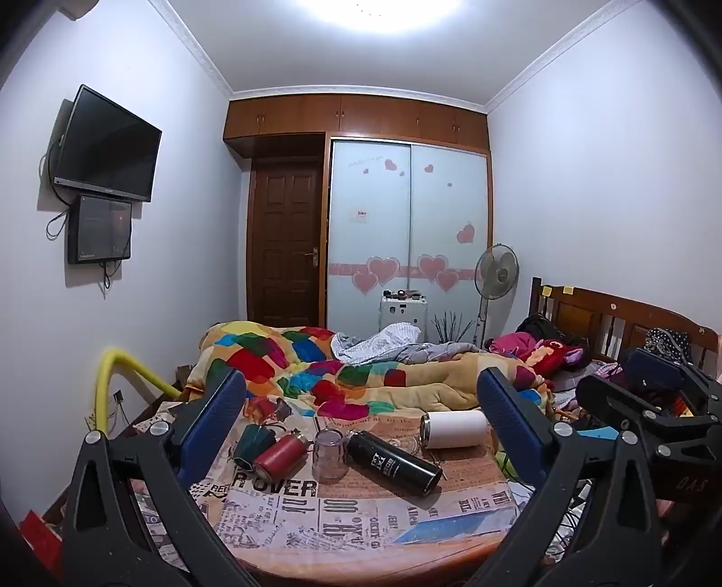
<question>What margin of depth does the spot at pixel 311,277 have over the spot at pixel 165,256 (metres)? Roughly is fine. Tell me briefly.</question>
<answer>1.5 meters farther.</answer>
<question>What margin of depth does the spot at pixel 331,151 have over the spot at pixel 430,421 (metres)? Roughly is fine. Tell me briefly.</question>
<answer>1.7 meters farther.</answer>
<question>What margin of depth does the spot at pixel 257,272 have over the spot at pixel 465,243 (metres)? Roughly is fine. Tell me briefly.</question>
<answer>0.6 meters farther.</answer>
